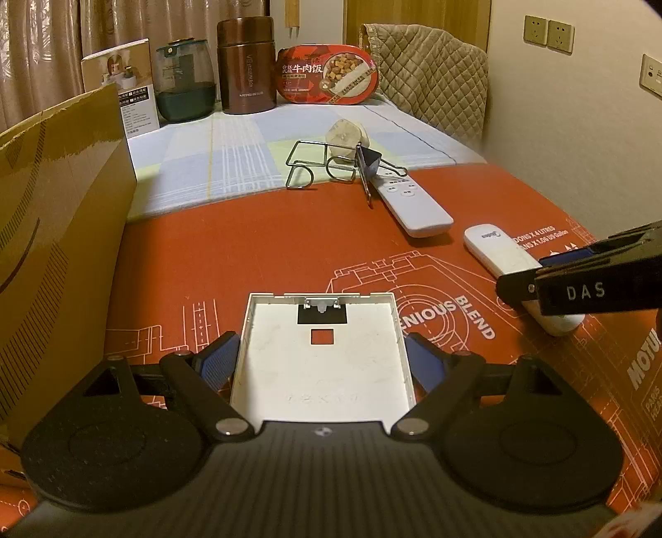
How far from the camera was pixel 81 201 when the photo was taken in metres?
0.154

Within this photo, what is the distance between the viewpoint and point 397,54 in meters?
0.610

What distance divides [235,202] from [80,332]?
18.8 cm

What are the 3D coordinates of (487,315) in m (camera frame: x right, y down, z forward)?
(0.107, 0.034, 0.179)

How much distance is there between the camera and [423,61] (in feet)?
2.072

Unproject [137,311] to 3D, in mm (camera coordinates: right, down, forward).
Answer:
(-125, 33, 179)

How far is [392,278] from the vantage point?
0.206 meters

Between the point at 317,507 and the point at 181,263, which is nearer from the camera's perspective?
the point at 317,507

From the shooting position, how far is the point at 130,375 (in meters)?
0.074

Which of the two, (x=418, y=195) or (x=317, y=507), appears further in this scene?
(x=418, y=195)

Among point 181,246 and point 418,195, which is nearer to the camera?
point 181,246

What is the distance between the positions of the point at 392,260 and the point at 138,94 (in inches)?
21.10

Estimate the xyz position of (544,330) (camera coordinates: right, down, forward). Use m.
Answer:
(0.149, 0.046, 0.166)

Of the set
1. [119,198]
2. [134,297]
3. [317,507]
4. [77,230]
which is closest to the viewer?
[317,507]

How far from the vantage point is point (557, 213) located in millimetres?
285

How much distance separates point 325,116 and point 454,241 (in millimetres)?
373

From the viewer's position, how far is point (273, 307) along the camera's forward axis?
0.177m

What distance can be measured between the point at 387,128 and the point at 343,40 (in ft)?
1.167

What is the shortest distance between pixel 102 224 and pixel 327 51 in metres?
0.544

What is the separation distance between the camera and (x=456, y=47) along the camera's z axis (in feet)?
2.081

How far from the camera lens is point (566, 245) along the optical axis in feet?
0.782

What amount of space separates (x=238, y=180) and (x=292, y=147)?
0.358ft

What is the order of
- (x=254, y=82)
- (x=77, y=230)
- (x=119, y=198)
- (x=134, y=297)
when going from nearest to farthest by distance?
1. (x=77, y=230)
2. (x=134, y=297)
3. (x=119, y=198)
4. (x=254, y=82)
